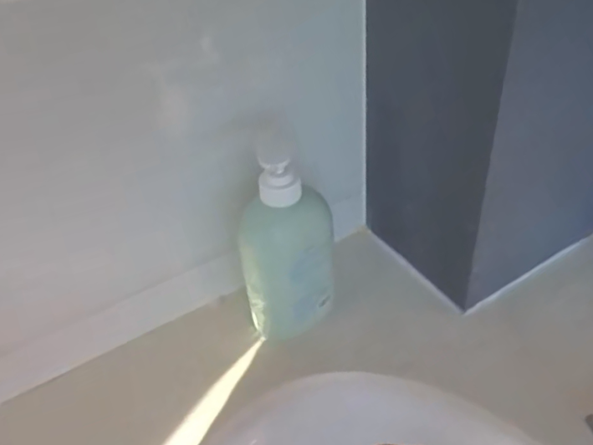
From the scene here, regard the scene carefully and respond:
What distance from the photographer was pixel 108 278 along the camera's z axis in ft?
1.774

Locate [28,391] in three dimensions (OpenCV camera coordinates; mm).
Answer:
(-256, 162, 538)

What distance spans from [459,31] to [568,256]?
11.52 inches

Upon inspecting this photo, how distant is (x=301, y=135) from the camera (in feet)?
2.069

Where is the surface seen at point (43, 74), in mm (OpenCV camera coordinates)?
(-220, -129, 489)

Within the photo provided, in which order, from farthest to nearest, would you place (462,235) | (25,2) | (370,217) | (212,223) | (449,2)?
(370,217), (212,223), (462,235), (449,2), (25,2)

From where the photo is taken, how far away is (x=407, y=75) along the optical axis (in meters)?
0.511

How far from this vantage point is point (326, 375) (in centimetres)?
52.7

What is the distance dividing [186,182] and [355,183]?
0.656 ft

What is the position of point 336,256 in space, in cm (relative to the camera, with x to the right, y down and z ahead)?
(4.6, 3.9, 64.8)

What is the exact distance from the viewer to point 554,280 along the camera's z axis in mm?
583

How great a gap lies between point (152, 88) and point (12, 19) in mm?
188

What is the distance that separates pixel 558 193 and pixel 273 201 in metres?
0.284

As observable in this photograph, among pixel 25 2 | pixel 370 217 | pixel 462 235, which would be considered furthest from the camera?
pixel 370 217

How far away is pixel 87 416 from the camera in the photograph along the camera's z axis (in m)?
0.567

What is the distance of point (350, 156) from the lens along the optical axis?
62.2cm

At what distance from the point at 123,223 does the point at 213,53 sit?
205 millimetres

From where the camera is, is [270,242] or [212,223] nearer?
[270,242]

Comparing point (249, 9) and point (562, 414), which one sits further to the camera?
point (249, 9)

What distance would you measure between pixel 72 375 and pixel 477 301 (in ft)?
1.338

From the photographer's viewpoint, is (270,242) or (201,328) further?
(201,328)

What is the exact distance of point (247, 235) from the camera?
1.600 ft

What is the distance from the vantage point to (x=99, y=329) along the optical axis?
1.814 feet
